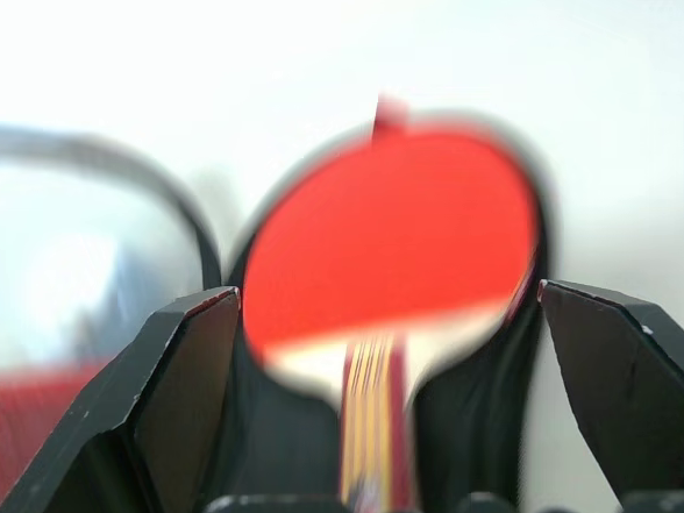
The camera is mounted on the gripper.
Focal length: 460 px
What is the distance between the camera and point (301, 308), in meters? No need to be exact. 0.23m
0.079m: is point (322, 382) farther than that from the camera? yes
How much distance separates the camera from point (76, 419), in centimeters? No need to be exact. 6cm
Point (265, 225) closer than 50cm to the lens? yes
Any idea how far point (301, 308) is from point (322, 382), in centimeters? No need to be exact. 5cm
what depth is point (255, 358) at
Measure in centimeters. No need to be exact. 21cm
